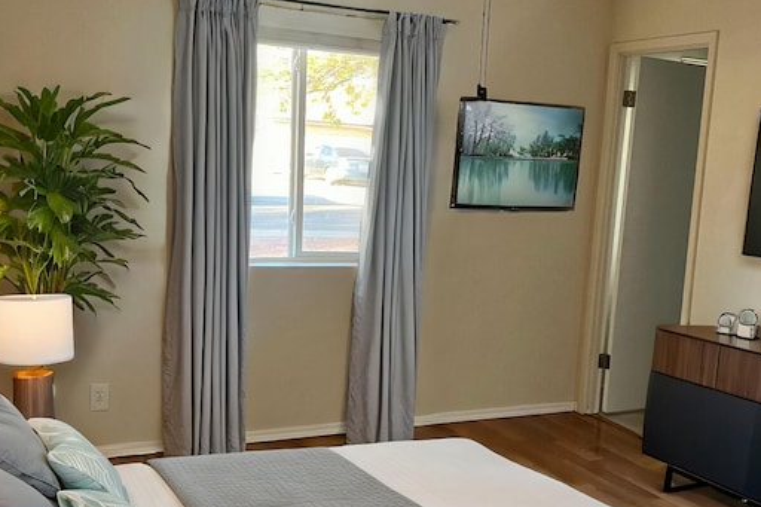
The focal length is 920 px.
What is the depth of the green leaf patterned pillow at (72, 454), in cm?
232.2
